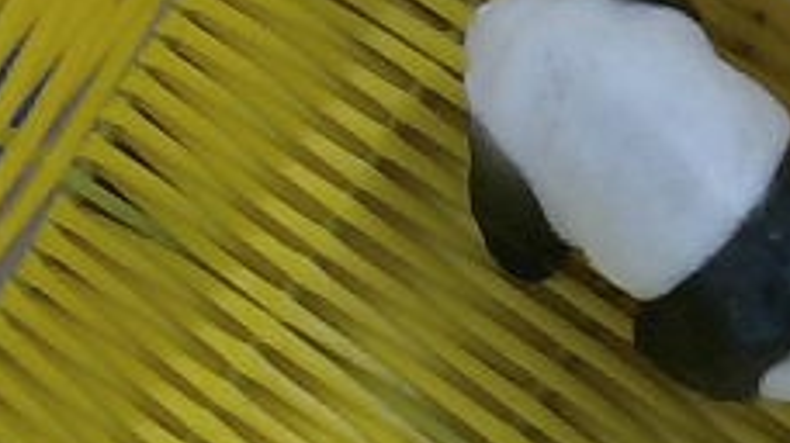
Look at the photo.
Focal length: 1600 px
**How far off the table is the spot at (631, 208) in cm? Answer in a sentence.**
It's 4.5 cm up.

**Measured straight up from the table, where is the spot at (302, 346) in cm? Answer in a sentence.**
It's 0.0 cm up.

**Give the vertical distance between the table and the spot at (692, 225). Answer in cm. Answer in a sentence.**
It's 4.7 cm up.

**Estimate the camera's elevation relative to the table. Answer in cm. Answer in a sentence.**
The camera is at 23.2 cm.

